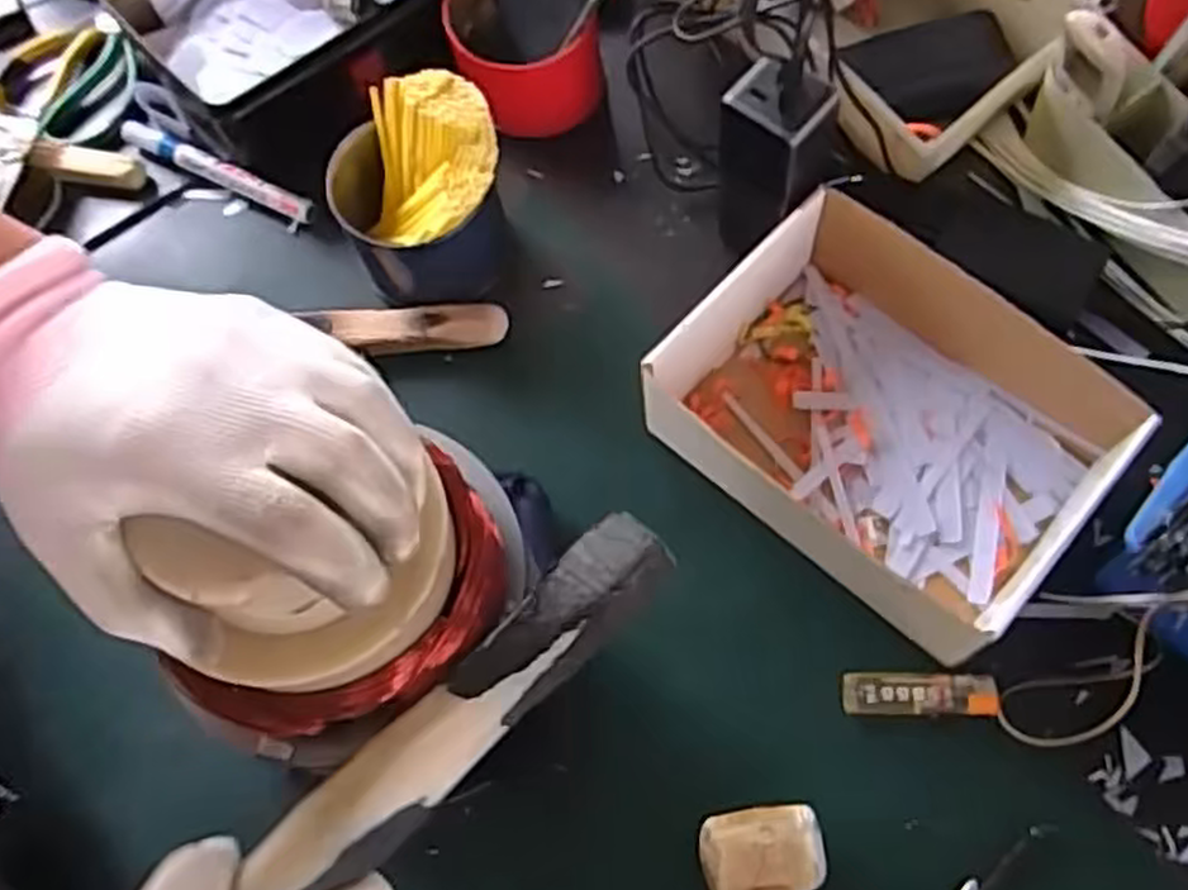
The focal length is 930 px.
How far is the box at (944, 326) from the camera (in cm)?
55.4
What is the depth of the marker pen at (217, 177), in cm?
63.1
